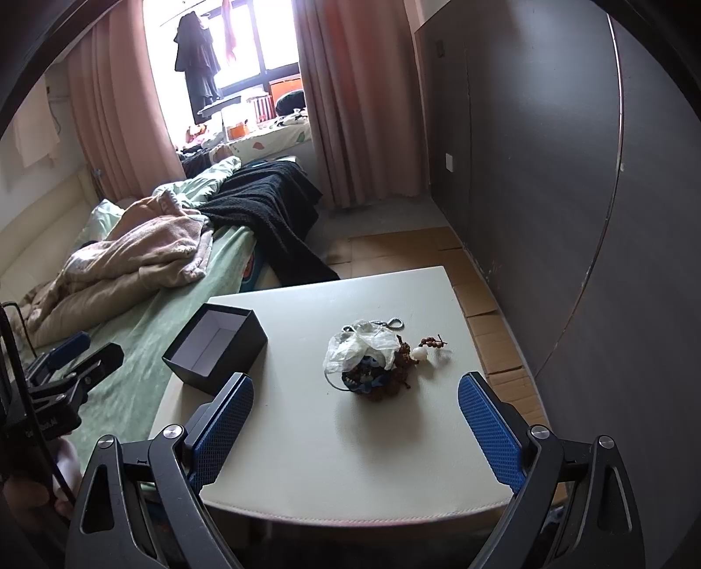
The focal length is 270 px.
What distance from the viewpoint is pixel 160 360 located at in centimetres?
37.2

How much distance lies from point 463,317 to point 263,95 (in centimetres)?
239.3

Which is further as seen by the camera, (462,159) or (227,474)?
(462,159)

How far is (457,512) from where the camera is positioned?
0.556 feet

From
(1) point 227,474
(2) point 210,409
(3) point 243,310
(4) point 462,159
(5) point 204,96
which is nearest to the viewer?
(2) point 210,409

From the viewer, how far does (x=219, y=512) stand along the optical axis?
0.629 feet

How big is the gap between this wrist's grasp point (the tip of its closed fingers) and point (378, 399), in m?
0.167

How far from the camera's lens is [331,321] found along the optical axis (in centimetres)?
38.1

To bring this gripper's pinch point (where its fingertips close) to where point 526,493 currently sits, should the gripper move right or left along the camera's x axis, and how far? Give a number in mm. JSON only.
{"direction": "right", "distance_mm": 40}

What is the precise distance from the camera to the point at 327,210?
1734 millimetres

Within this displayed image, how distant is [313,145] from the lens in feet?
4.519

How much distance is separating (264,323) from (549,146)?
719mm

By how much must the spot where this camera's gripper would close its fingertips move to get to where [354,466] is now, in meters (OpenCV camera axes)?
(-0.001, 0.123, 0.097)

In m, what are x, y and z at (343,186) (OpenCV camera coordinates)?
(-0.065, -0.705, 1.552)

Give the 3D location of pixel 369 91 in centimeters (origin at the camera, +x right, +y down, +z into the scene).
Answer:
(8.3, -118.1, 118.1)

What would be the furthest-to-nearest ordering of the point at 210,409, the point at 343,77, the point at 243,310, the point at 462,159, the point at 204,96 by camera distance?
the point at 204,96, the point at 343,77, the point at 462,159, the point at 243,310, the point at 210,409

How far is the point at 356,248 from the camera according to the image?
4.459 feet

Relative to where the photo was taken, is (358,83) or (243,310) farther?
(358,83)

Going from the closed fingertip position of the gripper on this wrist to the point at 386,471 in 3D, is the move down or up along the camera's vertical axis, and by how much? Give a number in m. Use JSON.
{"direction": "down", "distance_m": 0.124}

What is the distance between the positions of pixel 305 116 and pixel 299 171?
0.540 m

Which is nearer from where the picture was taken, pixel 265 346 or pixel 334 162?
pixel 265 346

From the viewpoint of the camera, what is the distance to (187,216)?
627 mm

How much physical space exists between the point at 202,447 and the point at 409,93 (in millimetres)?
1691

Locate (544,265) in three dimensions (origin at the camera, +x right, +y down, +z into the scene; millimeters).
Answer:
(501, -94, 581)

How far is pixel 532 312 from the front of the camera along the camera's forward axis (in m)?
0.674

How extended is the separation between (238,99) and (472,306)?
1.866 metres

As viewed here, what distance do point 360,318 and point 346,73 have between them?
4.902ft
